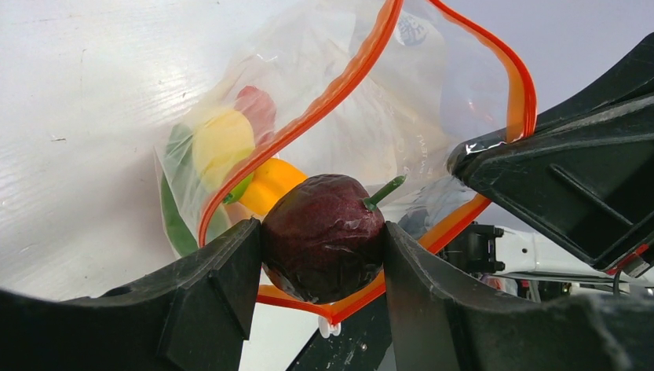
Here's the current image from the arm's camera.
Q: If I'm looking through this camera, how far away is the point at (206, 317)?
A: 0.085 meters.
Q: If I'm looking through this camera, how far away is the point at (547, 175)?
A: 0.135 meters.
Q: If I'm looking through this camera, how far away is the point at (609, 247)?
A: 0.145 meters.
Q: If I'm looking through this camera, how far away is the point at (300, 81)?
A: 0.437 meters.
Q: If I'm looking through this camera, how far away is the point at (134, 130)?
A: 0.289 meters.
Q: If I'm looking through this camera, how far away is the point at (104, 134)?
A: 0.273 meters.
